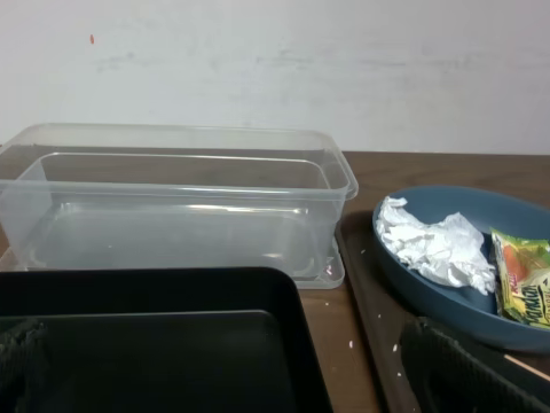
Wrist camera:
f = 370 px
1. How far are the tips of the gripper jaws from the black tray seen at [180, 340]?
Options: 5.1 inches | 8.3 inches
8.3 inches
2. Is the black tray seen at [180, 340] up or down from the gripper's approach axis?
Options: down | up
down
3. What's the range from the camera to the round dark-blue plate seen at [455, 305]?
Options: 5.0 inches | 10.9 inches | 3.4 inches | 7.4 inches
10.9 inches
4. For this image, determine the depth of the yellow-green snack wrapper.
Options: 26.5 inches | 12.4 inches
12.4 inches
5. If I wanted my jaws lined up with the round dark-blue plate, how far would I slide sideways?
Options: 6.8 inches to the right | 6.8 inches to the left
6.8 inches to the right
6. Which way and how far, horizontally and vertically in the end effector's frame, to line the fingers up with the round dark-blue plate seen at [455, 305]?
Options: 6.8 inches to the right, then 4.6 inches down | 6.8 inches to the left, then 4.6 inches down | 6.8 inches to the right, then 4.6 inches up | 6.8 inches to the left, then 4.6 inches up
6.8 inches to the right, then 4.6 inches down
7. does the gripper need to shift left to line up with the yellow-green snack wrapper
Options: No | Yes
No
